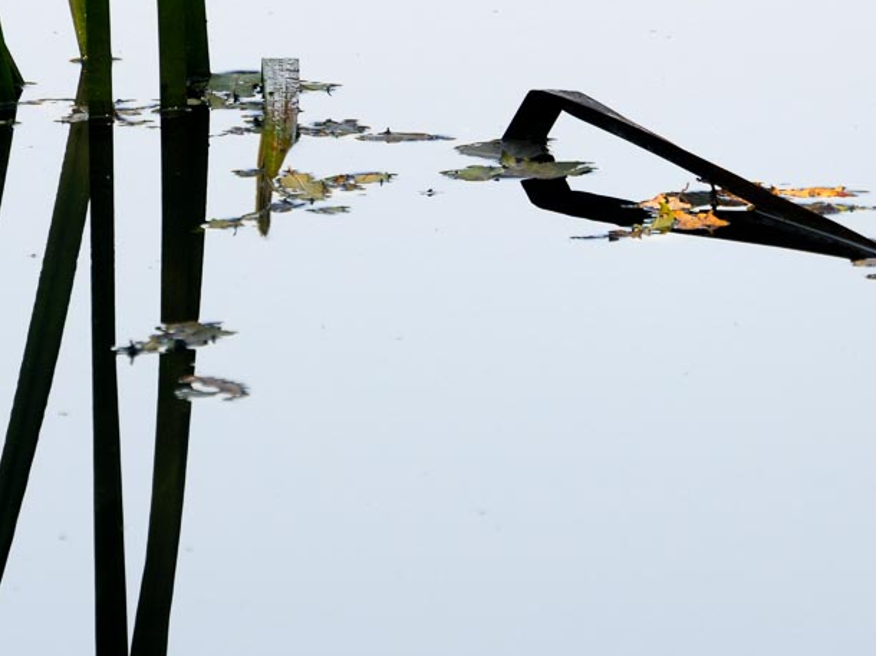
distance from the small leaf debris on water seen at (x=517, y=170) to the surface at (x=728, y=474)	0.33 m.
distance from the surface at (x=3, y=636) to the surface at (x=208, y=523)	0.10 m.
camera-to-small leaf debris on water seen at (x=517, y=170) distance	1.59 m.
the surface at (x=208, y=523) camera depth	1.26 m.
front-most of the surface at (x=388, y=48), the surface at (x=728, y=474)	The surface at (x=728, y=474).
